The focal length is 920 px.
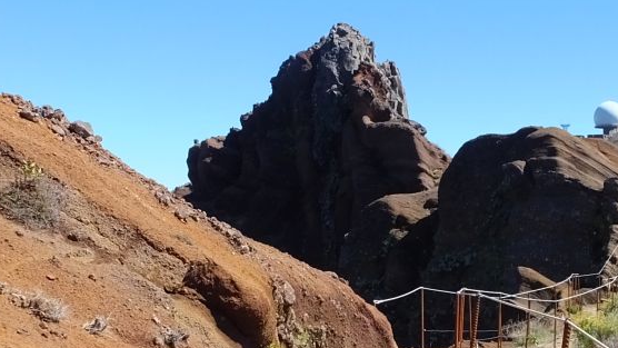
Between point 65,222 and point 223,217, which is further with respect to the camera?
point 223,217

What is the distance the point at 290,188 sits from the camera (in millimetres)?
59757

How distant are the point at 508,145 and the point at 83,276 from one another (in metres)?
26.4

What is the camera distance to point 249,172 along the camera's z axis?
204ft

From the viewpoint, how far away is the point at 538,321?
736 inches

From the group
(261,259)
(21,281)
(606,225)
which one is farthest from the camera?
(606,225)

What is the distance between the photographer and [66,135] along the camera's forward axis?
40.8 feet

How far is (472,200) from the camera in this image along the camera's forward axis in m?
32.9

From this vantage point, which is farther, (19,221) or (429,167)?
(429,167)

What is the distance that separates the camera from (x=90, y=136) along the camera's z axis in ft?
43.8

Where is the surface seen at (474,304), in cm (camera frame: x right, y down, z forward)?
(188, 148, 1024)

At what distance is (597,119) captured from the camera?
74.3 meters

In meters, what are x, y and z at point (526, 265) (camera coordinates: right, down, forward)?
(6.79, 2.83, 28.05)

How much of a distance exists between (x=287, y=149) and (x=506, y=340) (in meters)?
42.1

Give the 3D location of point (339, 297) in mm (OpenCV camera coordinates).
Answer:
(528, 2126, 15717)

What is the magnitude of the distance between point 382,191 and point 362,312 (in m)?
31.9

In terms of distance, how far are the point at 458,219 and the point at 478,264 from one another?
3176 millimetres

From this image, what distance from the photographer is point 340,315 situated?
15256 mm

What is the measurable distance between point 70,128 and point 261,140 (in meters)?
48.3

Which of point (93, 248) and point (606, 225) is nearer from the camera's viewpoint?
point (93, 248)

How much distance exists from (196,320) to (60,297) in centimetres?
225

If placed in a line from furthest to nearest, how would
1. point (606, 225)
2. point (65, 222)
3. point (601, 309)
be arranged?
1. point (606, 225)
2. point (601, 309)
3. point (65, 222)

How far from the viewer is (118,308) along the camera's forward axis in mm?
8430
